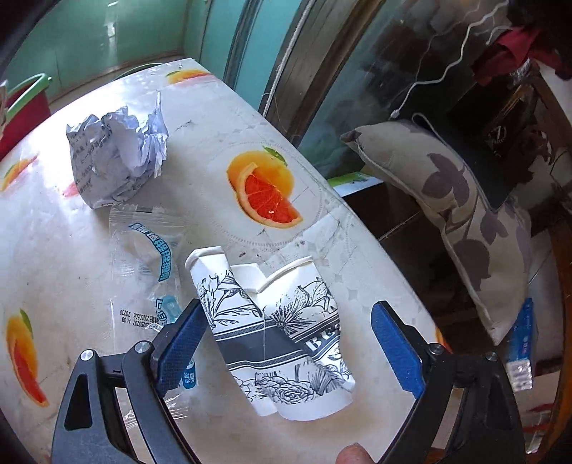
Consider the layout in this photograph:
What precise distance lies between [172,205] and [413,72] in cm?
45.6

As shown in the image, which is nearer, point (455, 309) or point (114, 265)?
point (114, 265)

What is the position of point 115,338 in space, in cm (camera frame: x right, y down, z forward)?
(-9.5, 5.5, 8.5)

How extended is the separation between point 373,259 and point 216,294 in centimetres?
11.7

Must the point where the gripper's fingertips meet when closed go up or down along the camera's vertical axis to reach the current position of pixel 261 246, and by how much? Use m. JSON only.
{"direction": "up", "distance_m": 0.033}

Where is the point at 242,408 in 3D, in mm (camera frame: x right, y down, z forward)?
(-24, 93, 93)

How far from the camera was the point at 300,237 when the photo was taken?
14.6 cm

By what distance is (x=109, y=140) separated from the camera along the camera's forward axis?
8.2cm

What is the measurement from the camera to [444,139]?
295mm

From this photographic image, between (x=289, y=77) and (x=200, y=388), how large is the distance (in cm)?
27.6

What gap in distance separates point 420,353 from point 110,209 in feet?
0.601

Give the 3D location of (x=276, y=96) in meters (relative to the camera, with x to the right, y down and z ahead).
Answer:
(-0.011, -0.167, 0.217)

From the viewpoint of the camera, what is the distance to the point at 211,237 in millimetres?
127

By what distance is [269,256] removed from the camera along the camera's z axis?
0.135m

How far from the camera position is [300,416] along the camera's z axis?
3.26 inches

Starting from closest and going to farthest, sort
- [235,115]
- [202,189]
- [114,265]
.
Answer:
[114,265] → [202,189] → [235,115]

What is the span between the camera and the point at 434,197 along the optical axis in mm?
284

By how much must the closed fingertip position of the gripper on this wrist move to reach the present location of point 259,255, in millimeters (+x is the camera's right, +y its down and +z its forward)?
(-18, -28, 4)

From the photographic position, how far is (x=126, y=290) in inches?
3.86

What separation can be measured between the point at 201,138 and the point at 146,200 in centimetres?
6.9

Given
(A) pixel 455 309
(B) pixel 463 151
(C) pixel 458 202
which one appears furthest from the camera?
(A) pixel 455 309

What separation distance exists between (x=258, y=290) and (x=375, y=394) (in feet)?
0.367

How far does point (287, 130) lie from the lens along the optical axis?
257mm

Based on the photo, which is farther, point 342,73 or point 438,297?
point 438,297

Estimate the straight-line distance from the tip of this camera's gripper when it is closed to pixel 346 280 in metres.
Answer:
0.043

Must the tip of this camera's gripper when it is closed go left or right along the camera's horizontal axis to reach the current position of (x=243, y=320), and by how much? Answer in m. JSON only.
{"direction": "left", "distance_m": 0.020}

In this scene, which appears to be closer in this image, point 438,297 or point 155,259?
point 155,259
